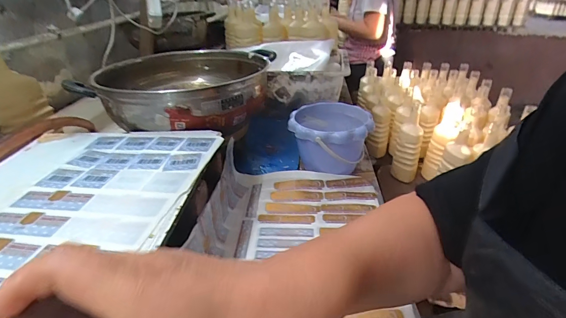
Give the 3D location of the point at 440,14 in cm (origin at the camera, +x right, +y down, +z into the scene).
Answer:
(118.4, -108.9, 253.2)

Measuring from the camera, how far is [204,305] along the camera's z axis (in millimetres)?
157

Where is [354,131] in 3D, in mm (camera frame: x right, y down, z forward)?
(124, -48, 580)

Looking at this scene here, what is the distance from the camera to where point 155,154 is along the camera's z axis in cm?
48.4

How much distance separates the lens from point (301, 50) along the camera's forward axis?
111.3 centimetres

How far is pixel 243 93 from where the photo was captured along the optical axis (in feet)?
1.898

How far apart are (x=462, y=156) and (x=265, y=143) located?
55.2 cm

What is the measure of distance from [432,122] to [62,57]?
1.266m

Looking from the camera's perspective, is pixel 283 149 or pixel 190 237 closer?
pixel 190 237

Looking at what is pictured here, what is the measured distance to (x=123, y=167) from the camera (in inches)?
18.14

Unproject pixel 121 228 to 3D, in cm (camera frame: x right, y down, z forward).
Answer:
(-16.9, 7.3, 35.2)

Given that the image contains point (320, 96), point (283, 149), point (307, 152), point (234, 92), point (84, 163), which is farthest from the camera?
point (320, 96)

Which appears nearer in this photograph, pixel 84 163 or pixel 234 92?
pixel 84 163

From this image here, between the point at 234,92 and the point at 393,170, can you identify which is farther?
the point at 393,170

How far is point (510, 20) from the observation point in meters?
2.239

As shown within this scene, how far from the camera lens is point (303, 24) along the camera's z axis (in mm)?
1399

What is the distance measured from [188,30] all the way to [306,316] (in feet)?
4.047

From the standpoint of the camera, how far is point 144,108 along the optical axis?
53.0 centimetres

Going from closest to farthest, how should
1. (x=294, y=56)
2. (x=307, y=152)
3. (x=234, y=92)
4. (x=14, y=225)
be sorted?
1. (x=14, y=225)
2. (x=234, y=92)
3. (x=307, y=152)
4. (x=294, y=56)

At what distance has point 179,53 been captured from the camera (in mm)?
818

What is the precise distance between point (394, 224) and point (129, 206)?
287 mm

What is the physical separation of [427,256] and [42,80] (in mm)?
1111

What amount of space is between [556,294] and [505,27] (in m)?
2.735
